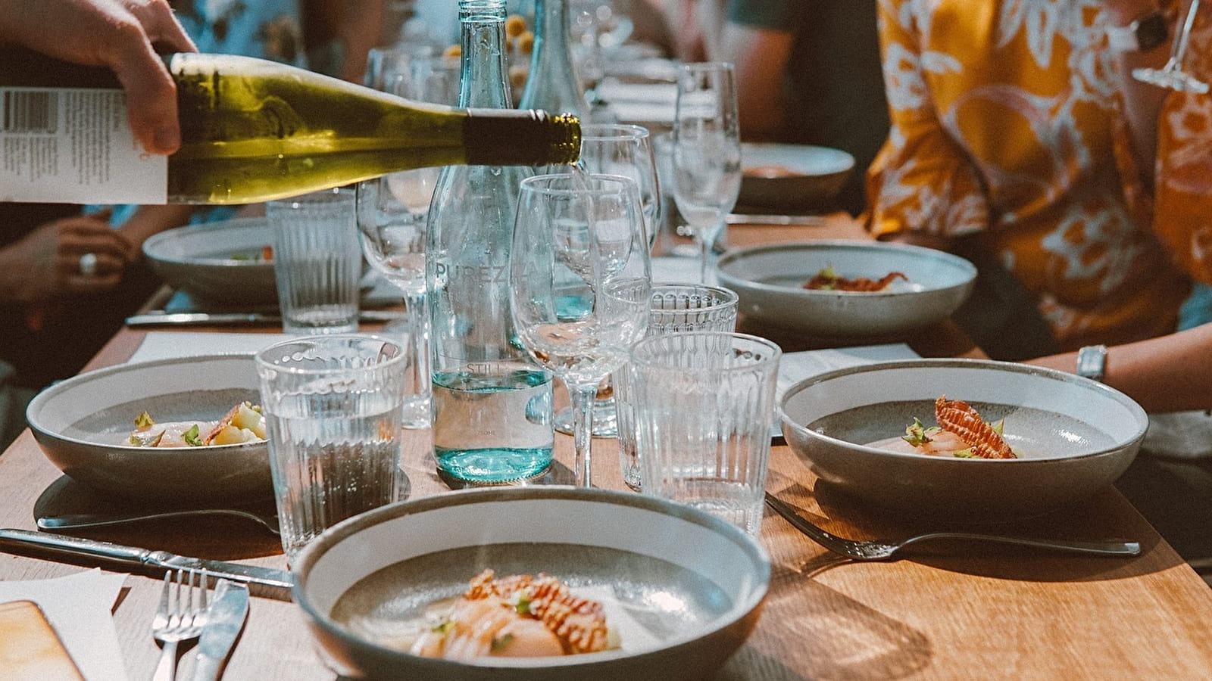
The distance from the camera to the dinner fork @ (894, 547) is 95.0 cm.
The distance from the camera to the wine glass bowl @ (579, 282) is 95.2 cm.
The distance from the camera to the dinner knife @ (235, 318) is 141.4 cm.
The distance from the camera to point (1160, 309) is 186.6 cm.
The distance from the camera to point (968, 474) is 95.2 cm.
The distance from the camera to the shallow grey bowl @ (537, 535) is 89.4 cm.
